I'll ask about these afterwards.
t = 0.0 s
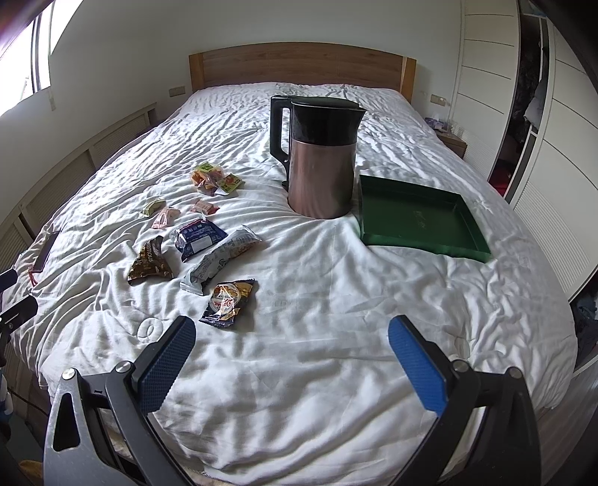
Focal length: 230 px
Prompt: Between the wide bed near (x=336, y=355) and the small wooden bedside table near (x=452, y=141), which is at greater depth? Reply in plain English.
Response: My answer is the small wooden bedside table.

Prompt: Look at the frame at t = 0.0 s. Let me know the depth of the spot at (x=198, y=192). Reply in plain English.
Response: I'd estimate 0.52 m.

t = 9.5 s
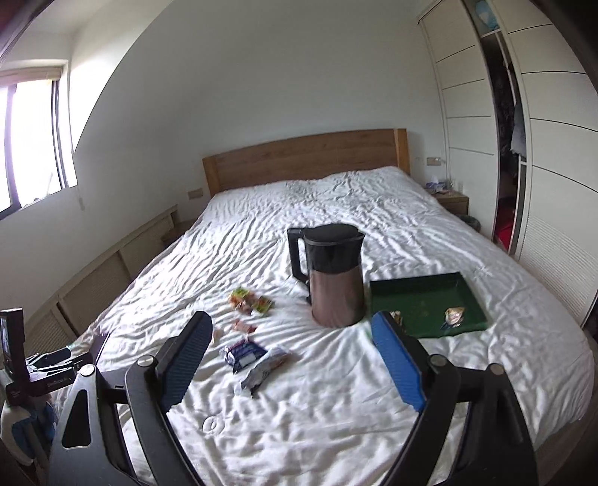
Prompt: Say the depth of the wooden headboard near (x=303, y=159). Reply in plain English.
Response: Around 1.86 m.

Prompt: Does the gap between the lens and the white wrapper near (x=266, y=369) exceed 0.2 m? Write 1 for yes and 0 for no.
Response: 1

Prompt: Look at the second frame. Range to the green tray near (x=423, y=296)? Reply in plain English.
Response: The green tray near (x=423, y=296) sits about 0.57 m away.

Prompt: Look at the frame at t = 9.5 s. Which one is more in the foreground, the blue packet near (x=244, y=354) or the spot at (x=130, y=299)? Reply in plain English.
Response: The blue packet near (x=244, y=354), I think.

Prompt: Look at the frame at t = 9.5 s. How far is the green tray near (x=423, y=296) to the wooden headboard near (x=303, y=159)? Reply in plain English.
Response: It's about 1.60 m.

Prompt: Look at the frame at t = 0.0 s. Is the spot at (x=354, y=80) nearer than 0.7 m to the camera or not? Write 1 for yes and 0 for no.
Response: 0

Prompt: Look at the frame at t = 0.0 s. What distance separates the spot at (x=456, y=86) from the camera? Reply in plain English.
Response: Looks like 1.28 m.

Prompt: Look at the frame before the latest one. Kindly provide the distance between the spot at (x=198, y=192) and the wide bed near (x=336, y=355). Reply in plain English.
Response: About 0.47 m.

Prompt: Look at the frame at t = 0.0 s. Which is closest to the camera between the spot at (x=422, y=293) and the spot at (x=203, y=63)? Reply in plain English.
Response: The spot at (x=422, y=293) is closer to the camera.

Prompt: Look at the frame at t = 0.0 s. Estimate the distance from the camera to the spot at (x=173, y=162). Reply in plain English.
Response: Roughly 0.66 m from the viewpoint.

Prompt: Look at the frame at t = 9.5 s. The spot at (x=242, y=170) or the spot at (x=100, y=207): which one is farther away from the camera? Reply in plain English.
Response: Farther: the spot at (x=242, y=170)

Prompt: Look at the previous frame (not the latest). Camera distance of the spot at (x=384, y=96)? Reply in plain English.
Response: Maybe 1.26 m.

